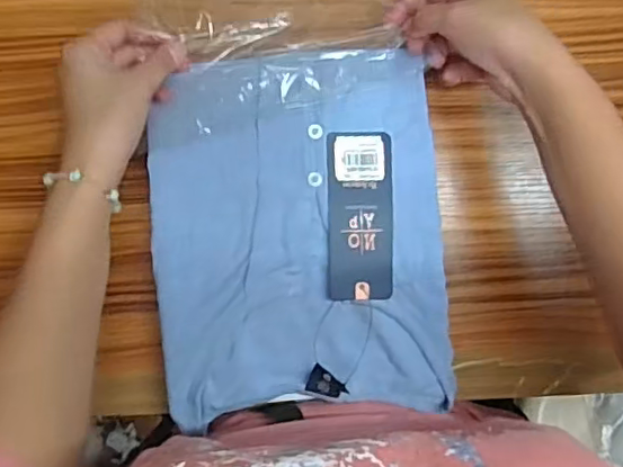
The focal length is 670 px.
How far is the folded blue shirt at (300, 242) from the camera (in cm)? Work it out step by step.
Opposite edges: (300, 51), (300, 402)
Real span ≈ 25.4 cm
Apparent span = 402 − 51 = 351 px
Distance from the camera = focal length × real span / apparent span = 670 × 25.4 / 351 = 48.5 cm
